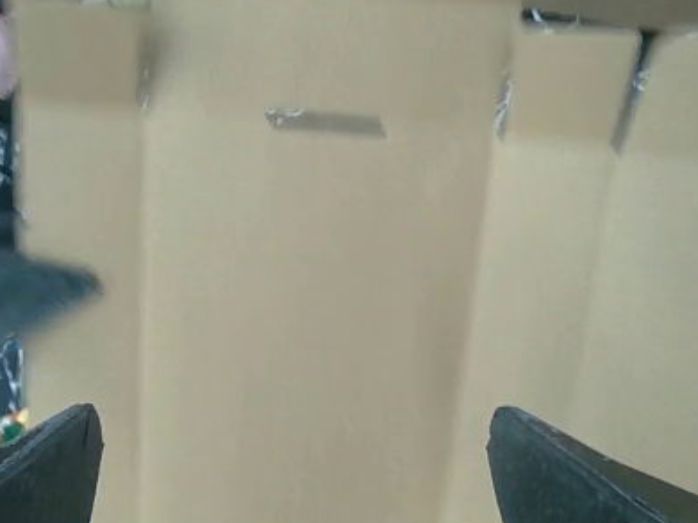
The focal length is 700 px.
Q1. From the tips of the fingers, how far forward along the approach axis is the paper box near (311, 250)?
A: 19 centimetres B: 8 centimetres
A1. A

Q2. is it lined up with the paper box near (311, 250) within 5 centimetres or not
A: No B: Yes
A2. A

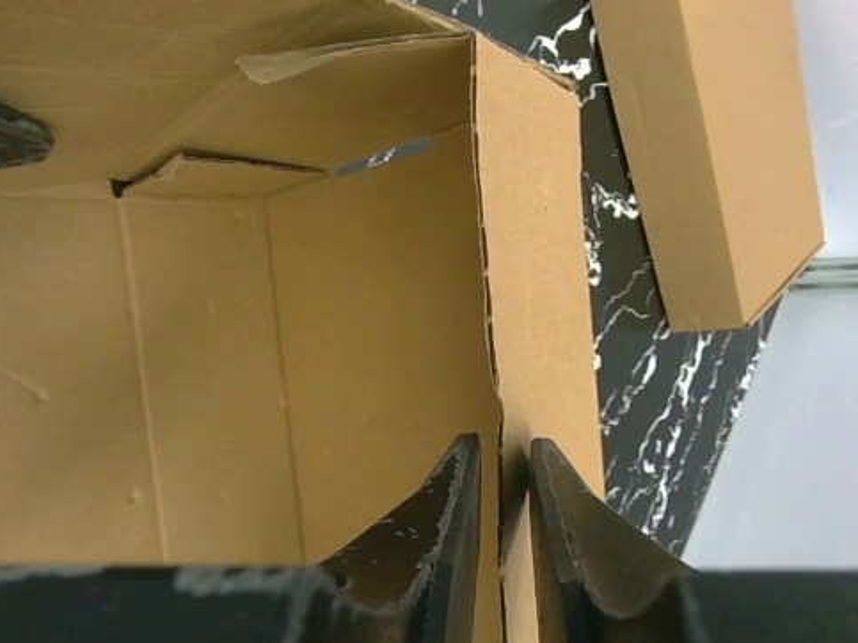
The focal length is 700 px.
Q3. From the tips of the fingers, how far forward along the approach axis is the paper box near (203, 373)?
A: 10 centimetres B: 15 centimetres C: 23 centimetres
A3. A

